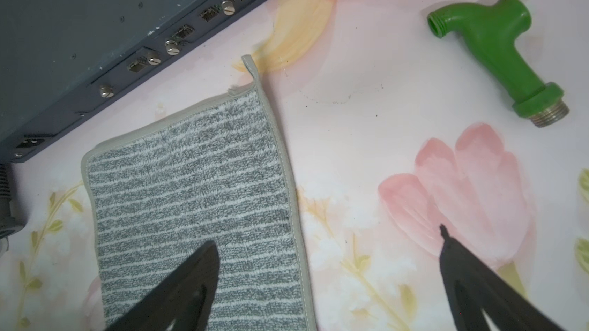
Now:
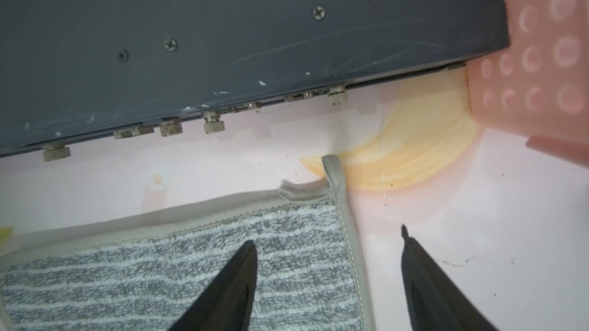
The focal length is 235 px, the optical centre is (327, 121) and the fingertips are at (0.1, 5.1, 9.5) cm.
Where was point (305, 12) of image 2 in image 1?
out of view
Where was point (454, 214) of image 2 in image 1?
[331, 67]
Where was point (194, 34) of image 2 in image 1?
out of view
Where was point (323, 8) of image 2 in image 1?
out of view
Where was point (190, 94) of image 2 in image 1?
[150, 24]
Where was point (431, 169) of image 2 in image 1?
[309, 42]
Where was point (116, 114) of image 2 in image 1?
[121, 47]
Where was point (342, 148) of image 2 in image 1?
[254, 50]
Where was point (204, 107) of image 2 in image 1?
[159, 30]
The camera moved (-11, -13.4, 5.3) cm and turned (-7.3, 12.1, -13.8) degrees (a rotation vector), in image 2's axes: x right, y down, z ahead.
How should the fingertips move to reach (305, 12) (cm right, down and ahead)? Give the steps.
Match in image 1: out of view, so can't triangulate
Estimated depth ≈ 10.5 cm
Right of the camera ≈ -1.0 cm
Down from the camera ≈ -4.5 cm
From the fingertips = (right, down, depth) - fingertips = (-1.0, -4.5, 10.5) - (0.1, 5.1, 9.5) = (-1.1, -9.6, 1.0) cm
Between the fingers? no
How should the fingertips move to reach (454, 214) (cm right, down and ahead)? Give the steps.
Match in image 1: (331, 67)
Lens distortion: small
Without the rotation = (331, 67) rotated by (7.3, -12.1, 13.8) degrees = (298, 30)
Parallax in y = 30 - 214 = -184 px
Pixels from centre = 30 - 121 = -91 px
Depth = (focal length · move down - pixels from centre · move ahead) / parallax = (235 · (-13.4) - (-91) · 5.3) / (-184) = (-3149 - (-482.3)) / (-184) = -2666.7 / (-184) = 14.5 cm
Right of the camera ≈ 7.9 cm
Down from the camera ≈ 5.4 cm
From the fingertips = (right, down, depth) - fingertips = (7.9, 5.4, 14.5) - (0.1, 5.1, 9.5) = (7.8, 0.3, 5.0) cm
Between the fingers? no
